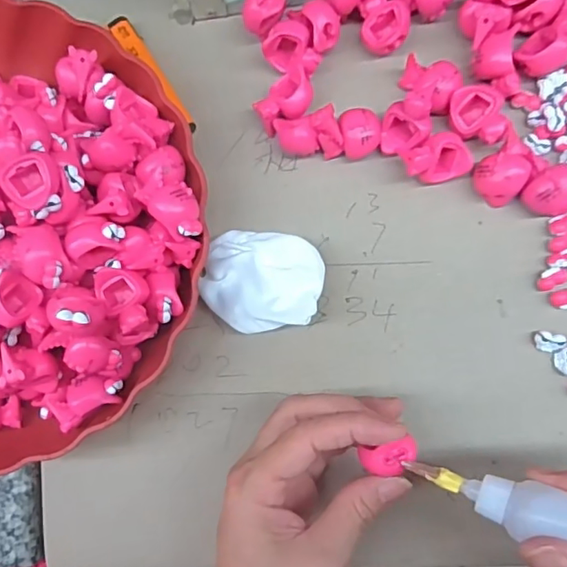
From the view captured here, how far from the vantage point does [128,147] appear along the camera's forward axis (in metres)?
0.27

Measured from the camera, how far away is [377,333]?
30.6 centimetres

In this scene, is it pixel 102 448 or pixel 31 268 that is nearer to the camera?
pixel 31 268

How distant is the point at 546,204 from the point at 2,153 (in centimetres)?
26.4

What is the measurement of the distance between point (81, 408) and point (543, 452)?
23.9 centimetres

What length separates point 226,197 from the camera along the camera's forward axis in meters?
0.32

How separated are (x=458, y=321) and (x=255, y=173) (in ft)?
0.46

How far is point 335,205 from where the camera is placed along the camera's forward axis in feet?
1.05

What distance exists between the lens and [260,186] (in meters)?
0.32

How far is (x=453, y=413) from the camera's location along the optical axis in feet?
0.98

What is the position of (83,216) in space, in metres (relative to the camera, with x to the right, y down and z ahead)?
(-0.100, -0.032, 0.262)

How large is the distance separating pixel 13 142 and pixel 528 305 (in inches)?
10.53

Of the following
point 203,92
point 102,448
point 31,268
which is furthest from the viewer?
point 203,92

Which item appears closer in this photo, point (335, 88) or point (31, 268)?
point (31, 268)

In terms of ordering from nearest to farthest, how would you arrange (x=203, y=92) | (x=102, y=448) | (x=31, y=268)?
1. (x=31, y=268)
2. (x=102, y=448)
3. (x=203, y=92)

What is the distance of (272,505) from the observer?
0.753ft

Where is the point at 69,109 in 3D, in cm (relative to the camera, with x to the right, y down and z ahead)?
(-12.1, -9.6, 30.3)

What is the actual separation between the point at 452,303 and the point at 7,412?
252mm

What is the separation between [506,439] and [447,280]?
0.09 meters

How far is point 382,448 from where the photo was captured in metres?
0.24

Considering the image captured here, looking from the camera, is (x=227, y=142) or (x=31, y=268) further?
(x=227, y=142)

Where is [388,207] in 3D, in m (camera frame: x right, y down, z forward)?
(0.057, -0.040, 0.318)

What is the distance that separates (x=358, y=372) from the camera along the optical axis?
0.991 feet
